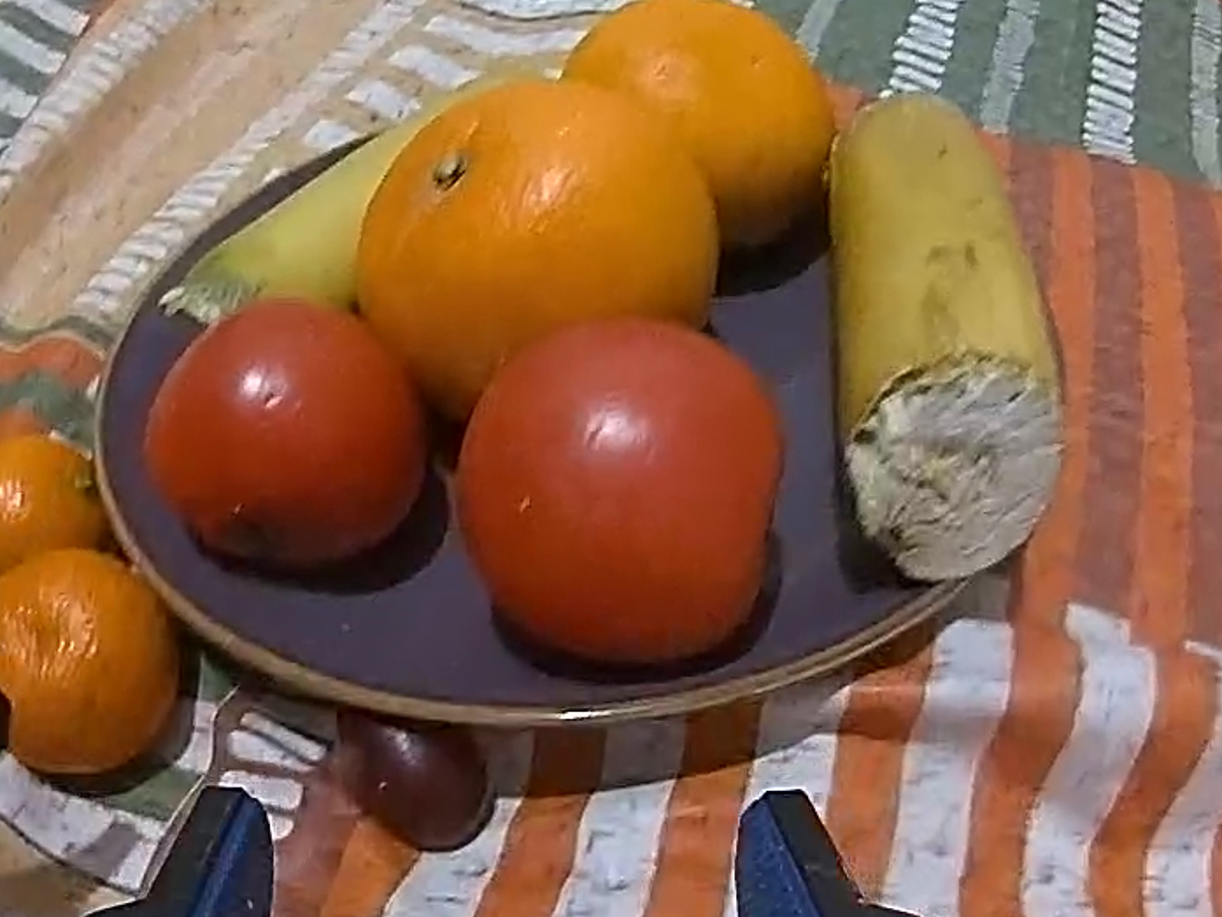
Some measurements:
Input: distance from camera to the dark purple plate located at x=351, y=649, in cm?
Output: The dark purple plate located at x=351, y=649 lies at roughly 16.5 centimeters from the camera.
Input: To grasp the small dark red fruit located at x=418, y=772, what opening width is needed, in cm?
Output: A grasp on the small dark red fruit located at x=418, y=772 requires a jaw opening of about 2.4 centimeters.
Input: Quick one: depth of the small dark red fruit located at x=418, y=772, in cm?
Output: The small dark red fruit located at x=418, y=772 has a depth from the camera of 15.9 centimeters.
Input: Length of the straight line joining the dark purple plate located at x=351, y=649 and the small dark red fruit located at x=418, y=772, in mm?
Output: The distance from the dark purple plate located at x=351, y=649 to the small dark red fruit located at x=418, y=772 is 22 millimeters.
